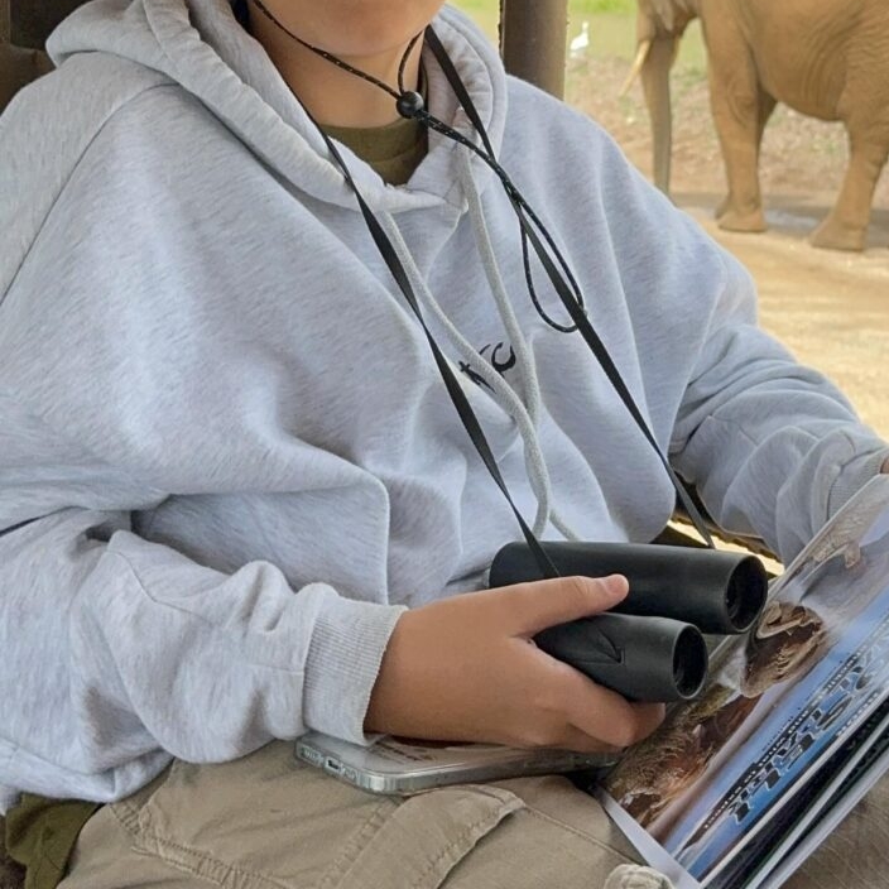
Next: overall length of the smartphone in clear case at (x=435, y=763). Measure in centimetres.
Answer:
15 centimetres, roughly.
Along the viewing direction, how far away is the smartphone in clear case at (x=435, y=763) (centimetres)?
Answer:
Its depth is about 114 centimetres.
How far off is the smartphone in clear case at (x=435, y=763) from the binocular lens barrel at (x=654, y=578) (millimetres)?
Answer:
Around 142 millimetres, point to point.
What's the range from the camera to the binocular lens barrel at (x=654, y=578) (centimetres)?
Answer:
Roughly 120 centimetres from the viewpoint.
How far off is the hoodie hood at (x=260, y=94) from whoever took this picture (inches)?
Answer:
Roughly 51 inches.
